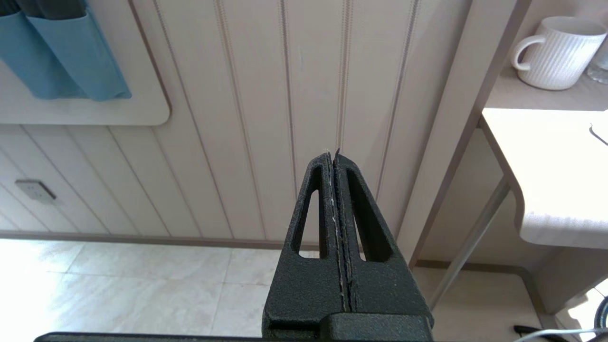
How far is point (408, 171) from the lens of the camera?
2.704ft

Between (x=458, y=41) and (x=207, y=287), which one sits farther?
(x=207, y=287)

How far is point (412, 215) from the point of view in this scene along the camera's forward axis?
85.3 cm

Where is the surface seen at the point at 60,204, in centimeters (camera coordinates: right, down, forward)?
(-81.9, 9.5, 102.3)

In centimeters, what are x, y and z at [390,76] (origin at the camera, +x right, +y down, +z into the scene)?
(17.6, -20.6, 64.0)

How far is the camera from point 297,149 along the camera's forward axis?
79.7 centimetres

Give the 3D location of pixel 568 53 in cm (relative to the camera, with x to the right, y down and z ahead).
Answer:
(40.7, -18.9, 47.8)

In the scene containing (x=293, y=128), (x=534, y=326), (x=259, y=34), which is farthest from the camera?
(x=534, y=326)

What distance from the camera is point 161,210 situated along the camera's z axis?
100.6cm

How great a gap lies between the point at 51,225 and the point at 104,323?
440 mm

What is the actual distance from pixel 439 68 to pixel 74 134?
0.893 m

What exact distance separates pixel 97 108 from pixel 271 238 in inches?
25.53

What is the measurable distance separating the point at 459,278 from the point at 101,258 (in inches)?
49.48

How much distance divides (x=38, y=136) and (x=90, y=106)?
23.7 centimetres

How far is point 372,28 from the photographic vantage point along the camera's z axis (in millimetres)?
576

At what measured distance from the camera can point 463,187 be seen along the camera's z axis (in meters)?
0.813

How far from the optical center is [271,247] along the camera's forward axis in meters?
1.114

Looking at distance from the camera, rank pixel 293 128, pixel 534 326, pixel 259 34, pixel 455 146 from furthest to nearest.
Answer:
pixel 534 326 → pixel 293 128 → pixel 259 34 → pixel 455 146

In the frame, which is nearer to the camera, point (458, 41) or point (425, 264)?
point (458, 41)

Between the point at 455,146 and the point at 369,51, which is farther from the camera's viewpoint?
the point at 369,51

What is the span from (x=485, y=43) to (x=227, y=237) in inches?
37.19

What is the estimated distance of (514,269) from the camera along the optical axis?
3.391 feet

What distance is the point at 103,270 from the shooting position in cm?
108.4
